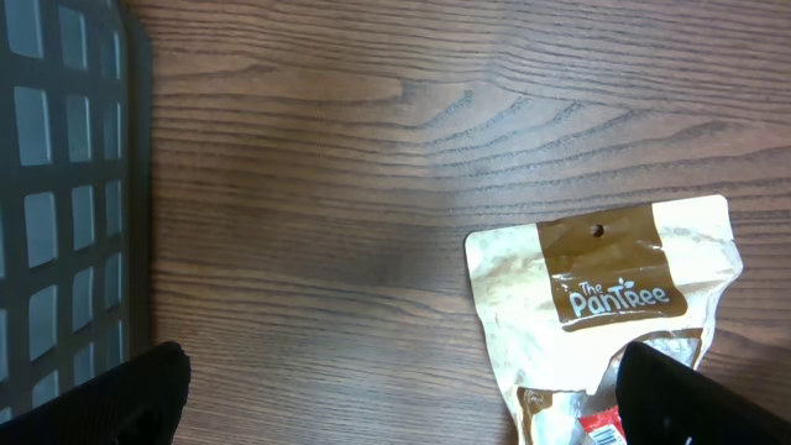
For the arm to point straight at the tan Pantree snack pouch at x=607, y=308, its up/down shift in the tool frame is 87mm down.
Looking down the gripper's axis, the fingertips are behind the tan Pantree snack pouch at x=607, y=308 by 133mm.
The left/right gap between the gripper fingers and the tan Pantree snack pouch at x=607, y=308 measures 133mm to the right.
